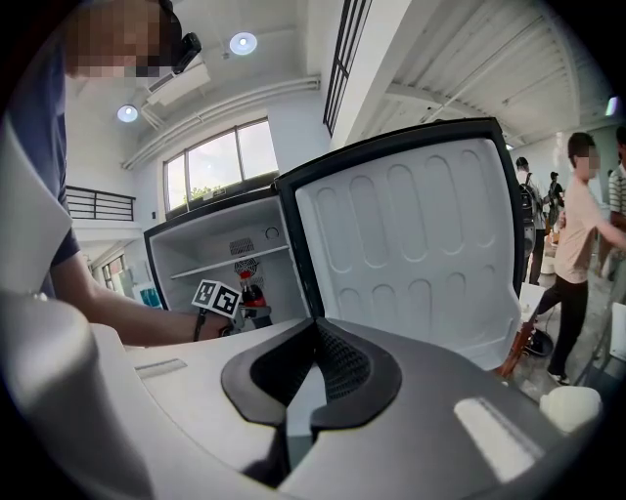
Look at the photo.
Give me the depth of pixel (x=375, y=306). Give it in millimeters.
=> 242 mm or so.
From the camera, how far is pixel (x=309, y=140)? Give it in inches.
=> That's 111.9 in.
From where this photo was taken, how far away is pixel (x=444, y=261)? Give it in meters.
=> Roughly 0.184 m.
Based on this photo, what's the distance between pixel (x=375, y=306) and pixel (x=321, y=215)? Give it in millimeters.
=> Around 187 mm, point to point.
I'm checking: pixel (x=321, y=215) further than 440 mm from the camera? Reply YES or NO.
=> NO
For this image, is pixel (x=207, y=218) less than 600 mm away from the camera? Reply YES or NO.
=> YES
